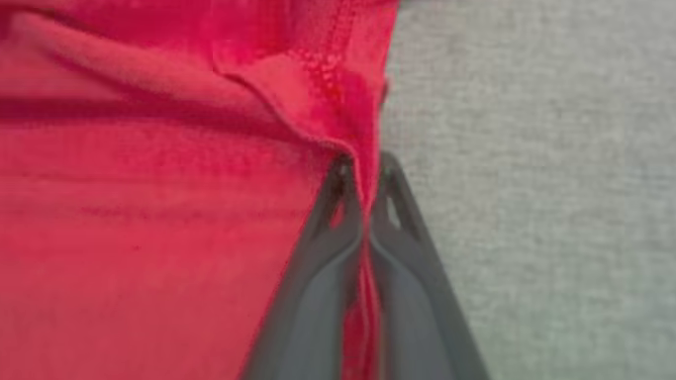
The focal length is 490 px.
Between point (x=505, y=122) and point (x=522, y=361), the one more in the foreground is point (x=522, y=361).
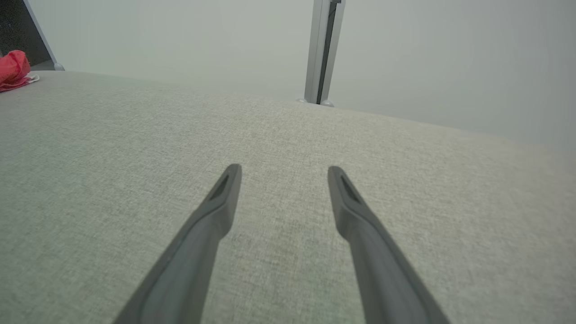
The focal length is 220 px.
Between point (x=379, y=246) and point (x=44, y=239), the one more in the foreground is point (x=379, y=246).
